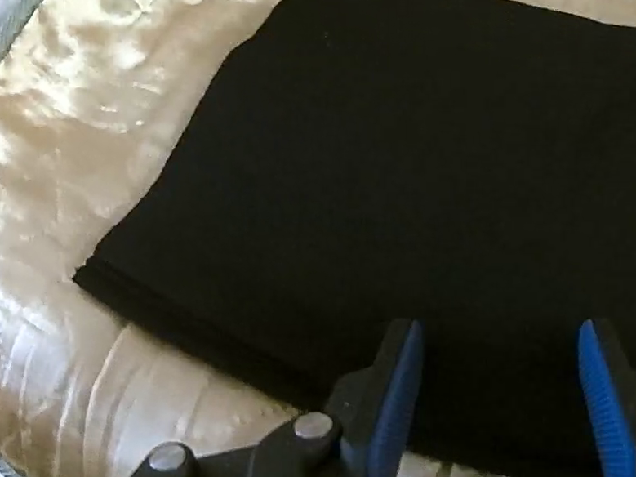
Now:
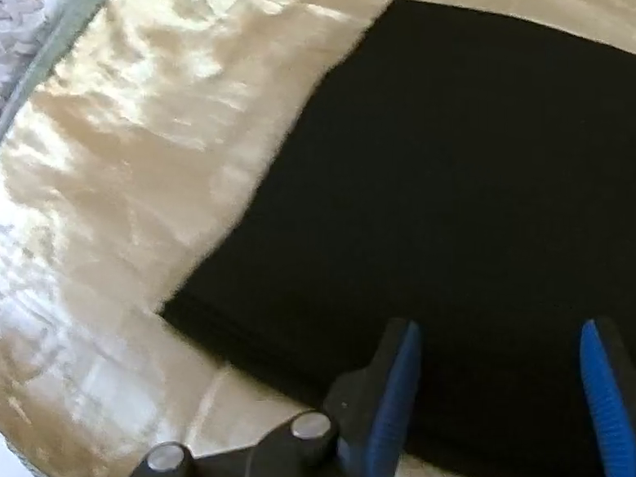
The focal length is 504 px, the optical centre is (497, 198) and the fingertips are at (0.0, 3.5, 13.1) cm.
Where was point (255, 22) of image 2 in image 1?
[177, 12]
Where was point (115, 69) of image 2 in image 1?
[48, 66]
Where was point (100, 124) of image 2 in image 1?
[36, 118]
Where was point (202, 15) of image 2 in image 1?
[128, 10]
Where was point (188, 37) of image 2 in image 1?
[115, 31]
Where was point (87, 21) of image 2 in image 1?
[23, 23]
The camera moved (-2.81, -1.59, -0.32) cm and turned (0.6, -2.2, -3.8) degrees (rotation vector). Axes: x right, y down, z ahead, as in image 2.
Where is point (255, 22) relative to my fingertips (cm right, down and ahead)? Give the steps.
Same point in image 1: (177, 12)
Lens distortion: too large to triangulate
Estimated depth ≈ 20.8 cm
Right of the camera ≈ -11.4 cm
Down from the camera ≈ -8.3 cm
From the fingertips = (right, down, depth) − fingertips = (-11.4, -8.3, 20.8) − (0.0, 3.5, 13.1) = (-11.4, -11.8, 7.7) cm
Would the fingertips close on that exact spot? no
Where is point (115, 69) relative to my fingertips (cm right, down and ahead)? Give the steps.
Same point in image 1: (48, 66)
Lens distortion: too large to triangulate
Estimated depth ≈ 16.4 cm
Right of the camera ≈ -16.3 cm
Down from the camera ≈ -5.5 cm
From the fingertips = (right, down, depth) − fingertips = (-16.3, -5.5, 16.4) − (0.0, 3.5, 13.1) = (-16.3, -9.0, 3.3) cm
Would the fingertips close on that exact spot? no
